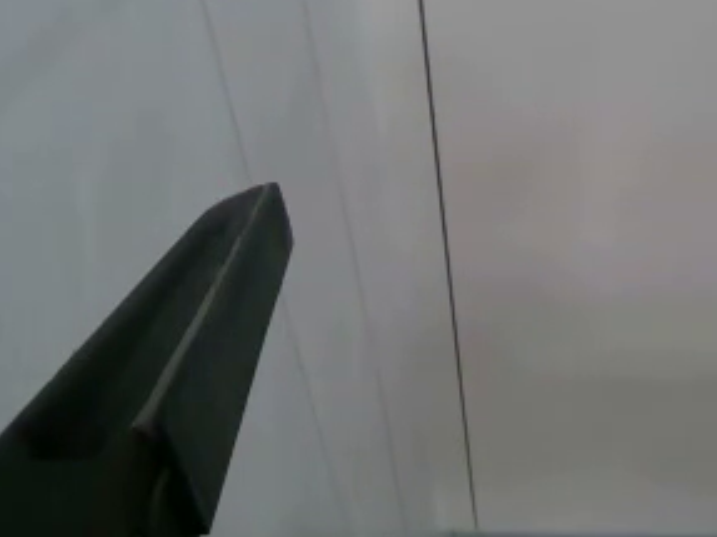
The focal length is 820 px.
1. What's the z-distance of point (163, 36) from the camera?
256mm.
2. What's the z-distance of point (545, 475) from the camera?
753mm.
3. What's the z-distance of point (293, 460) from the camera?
400mm.
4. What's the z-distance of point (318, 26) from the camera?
387mm.
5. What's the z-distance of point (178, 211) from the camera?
271mm.
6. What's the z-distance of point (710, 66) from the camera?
439mm.
